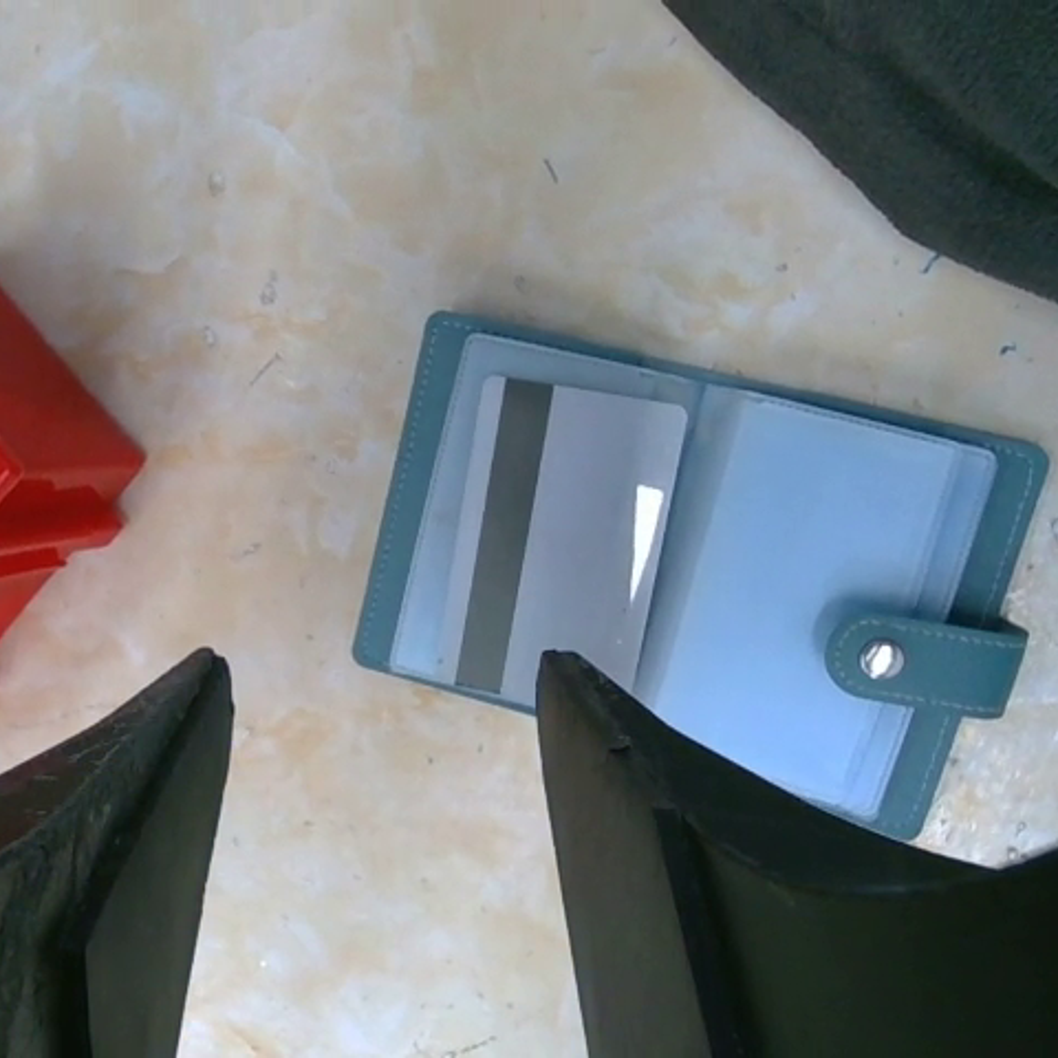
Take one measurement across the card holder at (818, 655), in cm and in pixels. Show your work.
Actual span ≈ 16.0 cm
Edges: (387, 506), (1018, 652)
Span in pixels = √((1018 - 387)² + (652 - 506)²) = 648 px
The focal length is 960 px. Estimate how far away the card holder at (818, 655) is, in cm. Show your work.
Distance = focal length × actual span / span in pixels = 960 × 16.0 / 648 = 23.7 cm
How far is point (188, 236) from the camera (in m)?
0.301
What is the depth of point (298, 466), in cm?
29.6
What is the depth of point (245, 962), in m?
0.321
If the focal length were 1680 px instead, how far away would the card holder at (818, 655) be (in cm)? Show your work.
Distance = focal length × actual span / span in pixels = 1680 × 16.0 / 648 = 41.5 cm
